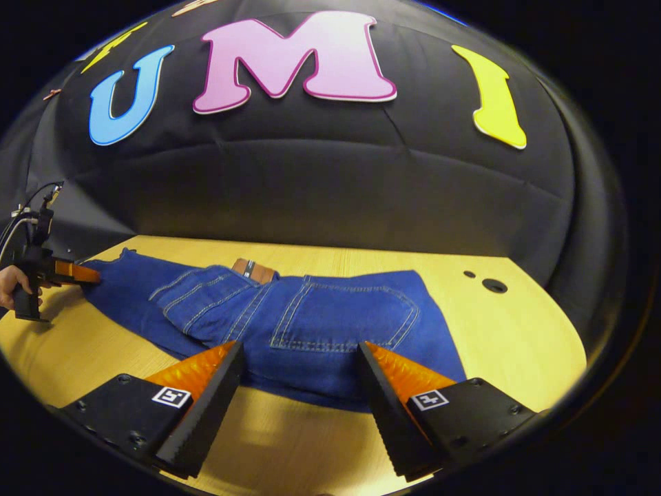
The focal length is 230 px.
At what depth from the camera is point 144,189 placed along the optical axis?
0.400m

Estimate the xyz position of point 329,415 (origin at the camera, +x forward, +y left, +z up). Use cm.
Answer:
(12.8, -0.7, -15.1)

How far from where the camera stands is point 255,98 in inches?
11.48

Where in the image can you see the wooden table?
(516,344)

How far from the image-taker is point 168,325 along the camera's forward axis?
7.14 inches

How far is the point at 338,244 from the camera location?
1.546ft

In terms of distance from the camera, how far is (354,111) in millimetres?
306

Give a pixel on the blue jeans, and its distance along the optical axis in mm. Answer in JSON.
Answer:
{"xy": [296, 316], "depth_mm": 196}

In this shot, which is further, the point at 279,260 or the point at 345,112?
the point at 279,260

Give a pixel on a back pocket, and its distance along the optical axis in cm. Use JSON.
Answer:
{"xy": [343, 313], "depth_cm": 20.6}

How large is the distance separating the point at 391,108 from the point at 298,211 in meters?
0.290

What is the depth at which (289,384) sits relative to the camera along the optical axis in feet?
0.471

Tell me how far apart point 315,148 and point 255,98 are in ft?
0.517

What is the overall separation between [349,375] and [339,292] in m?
0.113

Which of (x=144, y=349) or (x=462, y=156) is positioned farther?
(x=462, y=156)

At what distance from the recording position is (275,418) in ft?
0.393

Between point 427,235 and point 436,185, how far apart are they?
11.8 cm

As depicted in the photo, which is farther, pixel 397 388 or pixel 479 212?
pixel 479 212

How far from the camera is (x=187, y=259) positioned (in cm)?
40.6

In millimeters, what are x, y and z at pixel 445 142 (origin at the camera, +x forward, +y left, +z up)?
(318, -218, 213)
